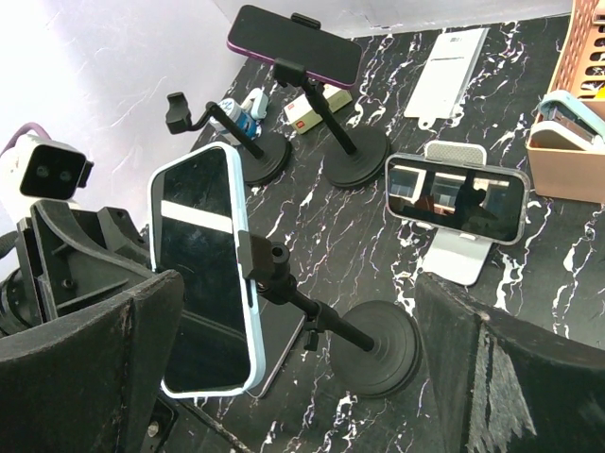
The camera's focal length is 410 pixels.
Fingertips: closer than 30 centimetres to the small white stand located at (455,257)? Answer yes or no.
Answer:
No.
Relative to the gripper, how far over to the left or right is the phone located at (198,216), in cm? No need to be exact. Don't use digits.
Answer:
Six centimetres left.
